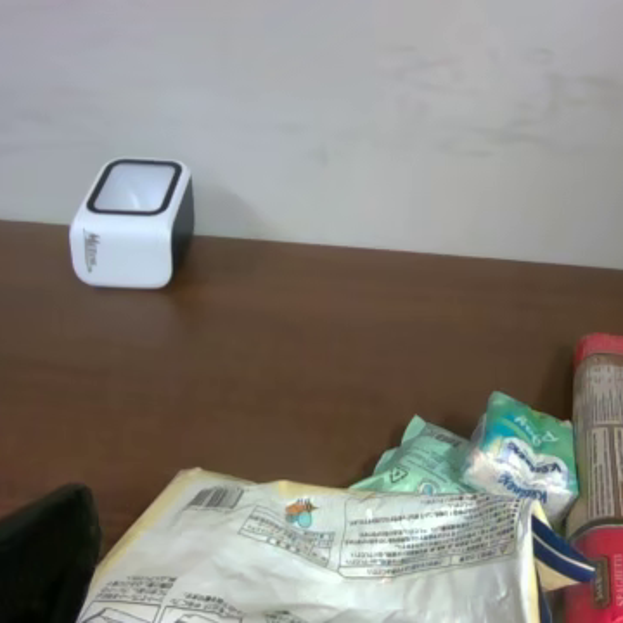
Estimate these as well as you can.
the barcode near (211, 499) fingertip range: 20.1 cm
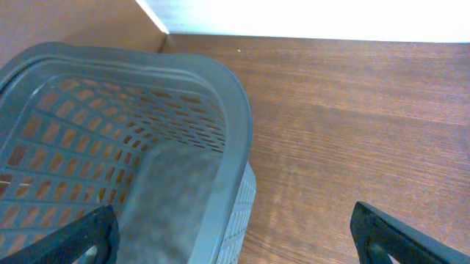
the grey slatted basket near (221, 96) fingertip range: 9.7 cm
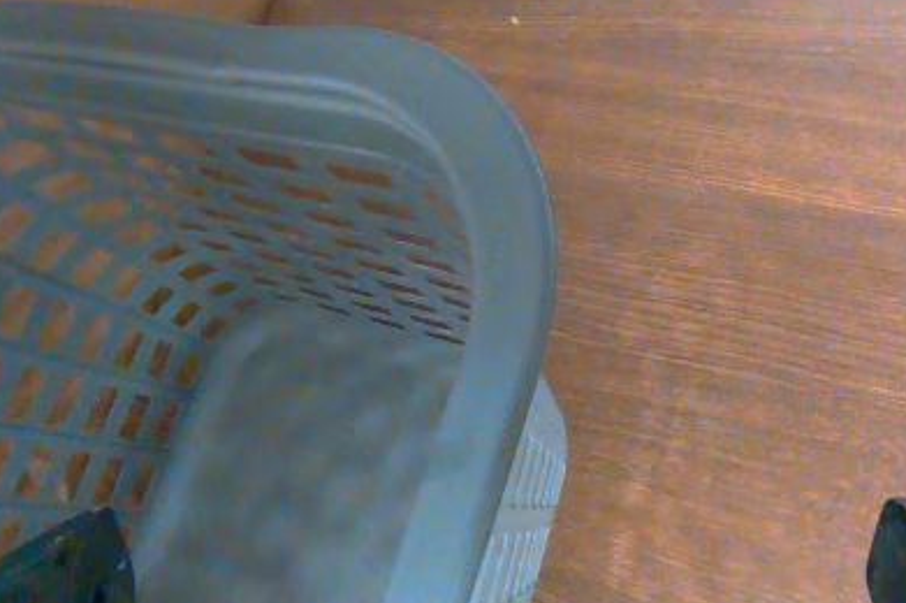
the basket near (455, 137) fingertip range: 10.0 cm
